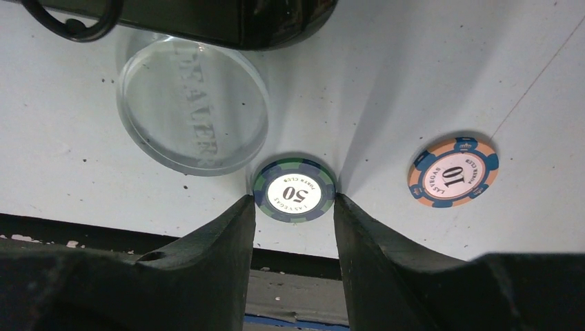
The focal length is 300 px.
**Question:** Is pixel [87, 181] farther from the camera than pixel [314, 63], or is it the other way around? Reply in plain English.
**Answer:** Probably pixel [87, 181].

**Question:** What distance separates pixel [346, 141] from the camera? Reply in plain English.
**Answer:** Pixel [346, 141] sits about 131 mm away.

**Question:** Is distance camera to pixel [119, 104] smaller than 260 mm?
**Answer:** Yes.

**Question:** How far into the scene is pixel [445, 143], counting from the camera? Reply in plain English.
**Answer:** The depth is 129 mm.

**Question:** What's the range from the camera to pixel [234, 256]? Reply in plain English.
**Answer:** Looks like 100 mm.

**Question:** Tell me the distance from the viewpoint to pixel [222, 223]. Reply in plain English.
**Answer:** It's 104 mm away.

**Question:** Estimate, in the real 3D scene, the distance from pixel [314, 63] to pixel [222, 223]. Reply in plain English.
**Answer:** I get 67 mm.

